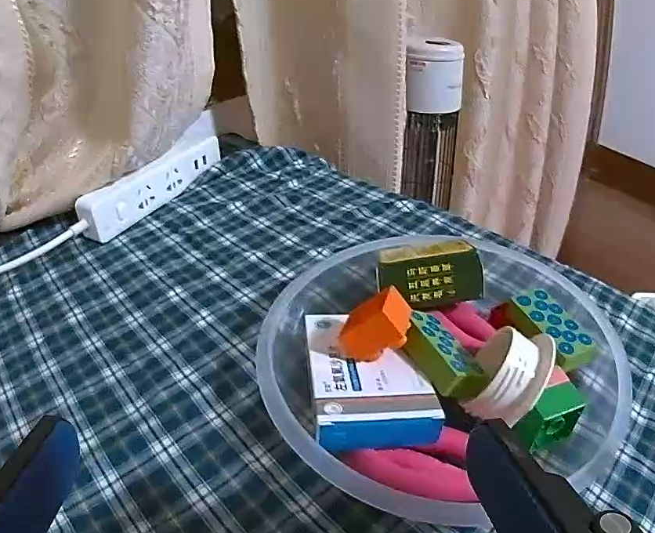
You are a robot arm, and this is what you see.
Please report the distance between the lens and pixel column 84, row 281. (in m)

0.382

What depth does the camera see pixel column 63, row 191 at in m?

0.427

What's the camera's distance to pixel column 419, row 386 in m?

0.243

